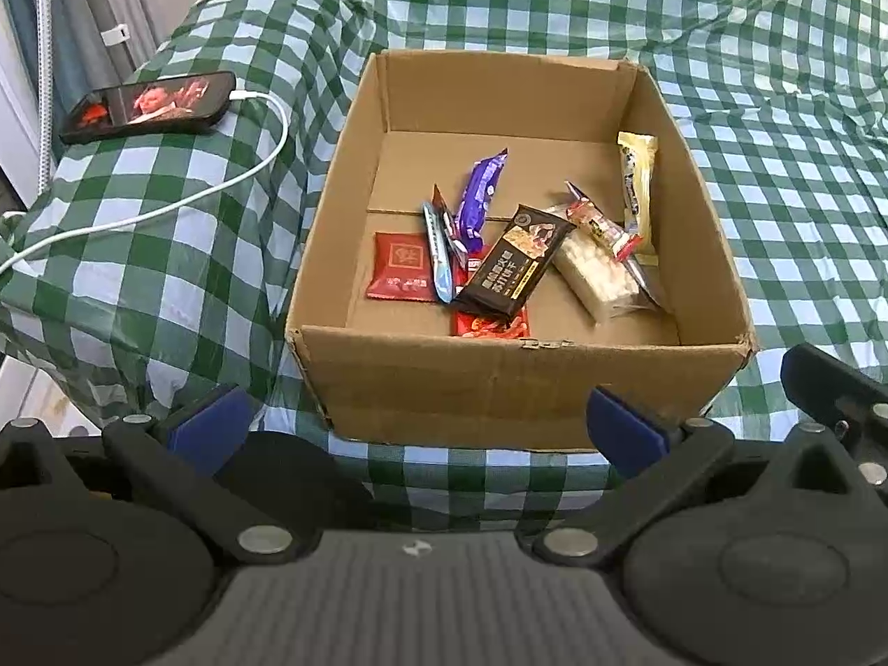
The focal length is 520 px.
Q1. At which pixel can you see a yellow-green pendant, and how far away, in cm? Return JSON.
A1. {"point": null, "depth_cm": null}

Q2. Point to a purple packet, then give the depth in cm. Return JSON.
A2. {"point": [482, 194], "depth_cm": 46.0}

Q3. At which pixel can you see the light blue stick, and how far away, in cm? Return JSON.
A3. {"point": [440, 257], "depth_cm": 42.7}

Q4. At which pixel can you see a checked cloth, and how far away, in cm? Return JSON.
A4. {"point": [821, 229], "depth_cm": 47.6}

